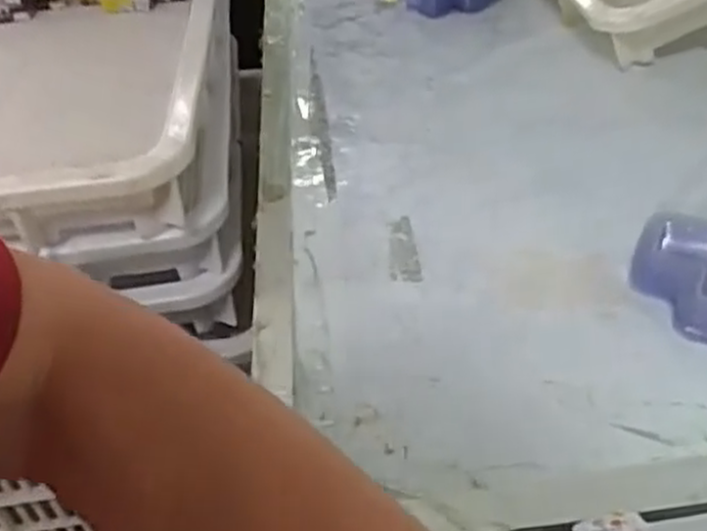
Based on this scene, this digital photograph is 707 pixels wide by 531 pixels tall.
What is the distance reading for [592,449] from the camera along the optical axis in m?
0.410

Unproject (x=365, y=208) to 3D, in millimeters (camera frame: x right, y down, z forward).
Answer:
(9, -44, 590)

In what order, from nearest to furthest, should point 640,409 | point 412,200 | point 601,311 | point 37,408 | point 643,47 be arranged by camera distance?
point 37,408 < point 640,409 < point 601,311 < point 412,200 < point 643,47

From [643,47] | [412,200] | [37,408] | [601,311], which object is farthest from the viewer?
[643,47]

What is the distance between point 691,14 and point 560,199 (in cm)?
24.2

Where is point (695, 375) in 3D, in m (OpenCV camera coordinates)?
(0.198, 0.064, 0.438)

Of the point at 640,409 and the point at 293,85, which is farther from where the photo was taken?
the point at 293,85

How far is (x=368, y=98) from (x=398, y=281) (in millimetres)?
266

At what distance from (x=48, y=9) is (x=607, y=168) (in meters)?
0.623

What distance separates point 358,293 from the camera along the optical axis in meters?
0.514

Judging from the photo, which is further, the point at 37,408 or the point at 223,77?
the point at 223,77

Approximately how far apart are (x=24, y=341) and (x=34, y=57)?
0.644 m

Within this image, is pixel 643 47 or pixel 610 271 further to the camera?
pixel 643 47

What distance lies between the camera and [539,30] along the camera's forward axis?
82.1 centimetres

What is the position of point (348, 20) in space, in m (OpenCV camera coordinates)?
(-0.006, -0.279, 0.864)

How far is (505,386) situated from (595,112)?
1.124 ft

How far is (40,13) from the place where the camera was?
845 mm

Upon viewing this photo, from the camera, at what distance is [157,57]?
77.8 centimetres

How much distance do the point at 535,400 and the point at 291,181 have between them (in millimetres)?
281

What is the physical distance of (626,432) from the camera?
1.361 ft

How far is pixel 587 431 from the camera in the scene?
419 millimetres

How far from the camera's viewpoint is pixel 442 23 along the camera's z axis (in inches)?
32.58

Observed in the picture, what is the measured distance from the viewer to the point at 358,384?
452 millimetres
